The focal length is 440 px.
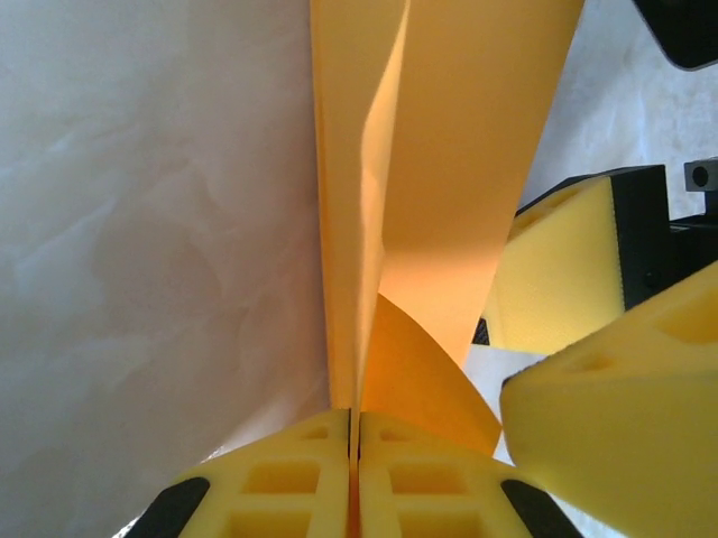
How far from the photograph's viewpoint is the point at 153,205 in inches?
3.43

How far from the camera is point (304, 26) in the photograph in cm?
10.5

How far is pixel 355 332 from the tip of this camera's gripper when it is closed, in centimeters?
2.1

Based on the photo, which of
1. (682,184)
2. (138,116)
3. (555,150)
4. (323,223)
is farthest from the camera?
(682,184)

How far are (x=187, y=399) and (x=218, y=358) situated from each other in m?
0.010

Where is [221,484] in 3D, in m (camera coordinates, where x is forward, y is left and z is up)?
(0.062, 0.018, -0.030)

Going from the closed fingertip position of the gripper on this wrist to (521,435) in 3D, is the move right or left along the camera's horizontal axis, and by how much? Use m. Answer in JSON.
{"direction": "right", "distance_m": 0.024}

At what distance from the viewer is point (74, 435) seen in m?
0.081

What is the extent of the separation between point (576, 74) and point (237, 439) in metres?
0.189

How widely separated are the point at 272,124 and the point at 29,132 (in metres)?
0.047

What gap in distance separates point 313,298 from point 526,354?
0.103m

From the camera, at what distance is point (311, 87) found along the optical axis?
0.107 m

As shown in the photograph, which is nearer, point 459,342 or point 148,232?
point 148,232

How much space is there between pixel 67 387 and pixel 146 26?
0.070 metres

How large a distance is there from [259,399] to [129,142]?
0.203ft

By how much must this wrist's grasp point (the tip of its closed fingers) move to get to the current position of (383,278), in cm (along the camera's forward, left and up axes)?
(2.1, -0.7, 3.3)

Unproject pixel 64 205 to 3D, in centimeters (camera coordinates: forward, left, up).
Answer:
(7.8, 5.1, 1.2)

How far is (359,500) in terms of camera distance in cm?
6.0

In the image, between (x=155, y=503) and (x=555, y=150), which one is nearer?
(x=155, y=503)

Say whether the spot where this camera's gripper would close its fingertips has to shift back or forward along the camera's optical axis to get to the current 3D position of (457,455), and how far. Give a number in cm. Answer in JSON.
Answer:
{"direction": "back", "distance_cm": 2.3}

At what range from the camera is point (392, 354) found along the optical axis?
106 millimetres

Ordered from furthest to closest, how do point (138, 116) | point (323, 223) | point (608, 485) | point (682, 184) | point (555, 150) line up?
point (682, 184)
point (555, 150)
point (323, 223)
point (138, 116)
point (608, 485)

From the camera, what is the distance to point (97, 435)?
84 mm

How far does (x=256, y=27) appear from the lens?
97mm

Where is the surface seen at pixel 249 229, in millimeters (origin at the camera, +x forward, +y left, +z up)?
(100, 23, 10)

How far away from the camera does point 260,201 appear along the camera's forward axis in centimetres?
10.1

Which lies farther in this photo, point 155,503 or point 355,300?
point 355,300
